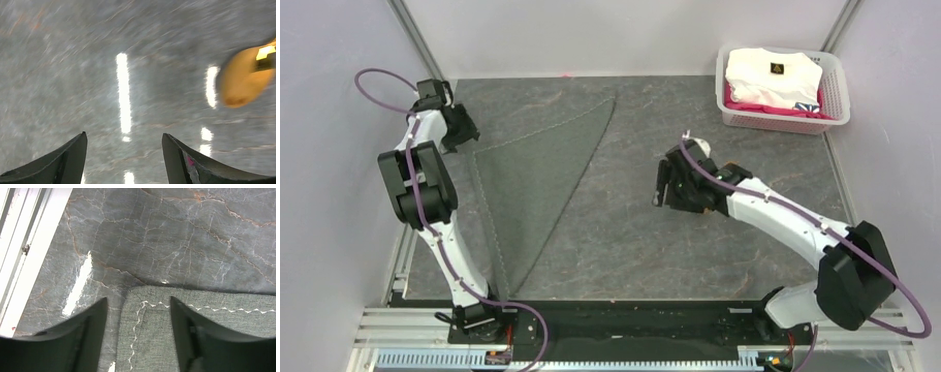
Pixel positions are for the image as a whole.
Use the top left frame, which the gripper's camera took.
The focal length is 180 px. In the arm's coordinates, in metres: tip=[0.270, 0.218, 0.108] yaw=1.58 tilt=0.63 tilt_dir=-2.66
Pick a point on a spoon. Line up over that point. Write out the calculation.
Spoon: at (242, 82)
Spot straight below the gripper: (148, 107)
Gap right in the picture: about 0.096 m
Gap up in the picture: about 0.039 m
Picture right, in the arm's axes = (cos(yaw), sin(yaw)) = (cos(1.58), sin(1.58)) = (-0.009, 1.000)
Picture up, in the arm's axes = (-sin(yaw), cos(yaw)) = (-1.000, -0.009)
Move = gap right * picture right + gap up * picture up = 0.096 * (-0.009, 1.000) + 0.039 * (-1.000, -0.009) = (-0.040, 0.096) m
New position = tip + move = (0.270, 0.218) + (-0.040, 0.096) = (0.230, 0.314) m
Distance to move = sqrt((-0.040)^2 + 0.096^2) = 0.104 m
Already lined up (within 0.02 m)? 0.104 >= 0.02, so no
